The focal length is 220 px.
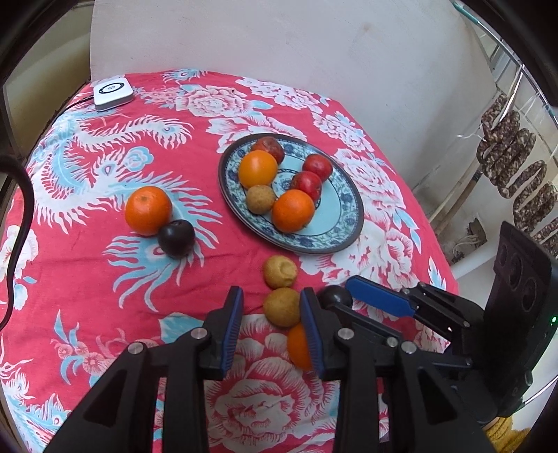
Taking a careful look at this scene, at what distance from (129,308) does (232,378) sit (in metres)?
0.08

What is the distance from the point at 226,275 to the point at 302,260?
6.2 centimetres

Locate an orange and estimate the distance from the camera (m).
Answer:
(298, 344), 0.114 m

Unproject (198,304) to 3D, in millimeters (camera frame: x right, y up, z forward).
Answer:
(-46, -43, 128)

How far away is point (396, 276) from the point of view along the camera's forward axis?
199mm

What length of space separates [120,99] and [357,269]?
1.166 feet

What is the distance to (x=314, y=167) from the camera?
195 millimetres

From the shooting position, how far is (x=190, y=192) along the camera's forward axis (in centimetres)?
16.6

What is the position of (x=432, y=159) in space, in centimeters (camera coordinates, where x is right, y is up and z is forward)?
(76.5, 37.5, 73.7)

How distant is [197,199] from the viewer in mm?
165

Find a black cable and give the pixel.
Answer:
[28,205]

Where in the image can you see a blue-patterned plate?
[334, 216]

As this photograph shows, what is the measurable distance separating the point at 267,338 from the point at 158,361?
0.265 ft

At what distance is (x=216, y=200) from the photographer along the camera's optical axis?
17.1 cm

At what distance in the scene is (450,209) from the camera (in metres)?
0.67

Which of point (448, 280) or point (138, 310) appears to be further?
point (448, 280)

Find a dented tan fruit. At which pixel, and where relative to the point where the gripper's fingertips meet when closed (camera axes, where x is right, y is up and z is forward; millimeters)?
[279, 272], offset (7, 13, 8)

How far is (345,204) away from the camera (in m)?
0.21

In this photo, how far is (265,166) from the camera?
164 millimetres

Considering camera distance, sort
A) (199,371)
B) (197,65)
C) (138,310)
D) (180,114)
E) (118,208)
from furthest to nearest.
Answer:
(197,65)
(180,114)
(118,208)
(138,310)
(199,371)

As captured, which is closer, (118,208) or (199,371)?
(199,371)
